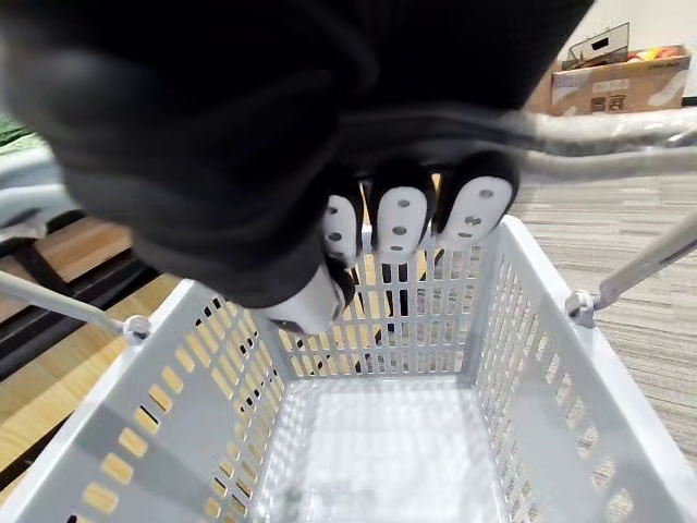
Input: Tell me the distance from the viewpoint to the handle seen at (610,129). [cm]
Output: About 6.8 cm.
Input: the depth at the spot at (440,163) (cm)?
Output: About 7.9 cm.
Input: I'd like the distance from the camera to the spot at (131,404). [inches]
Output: About 6.8 in.
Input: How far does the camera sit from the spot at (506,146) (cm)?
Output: About 7.3 cm.
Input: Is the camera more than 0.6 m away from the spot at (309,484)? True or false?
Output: False.
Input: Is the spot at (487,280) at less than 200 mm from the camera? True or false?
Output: False.
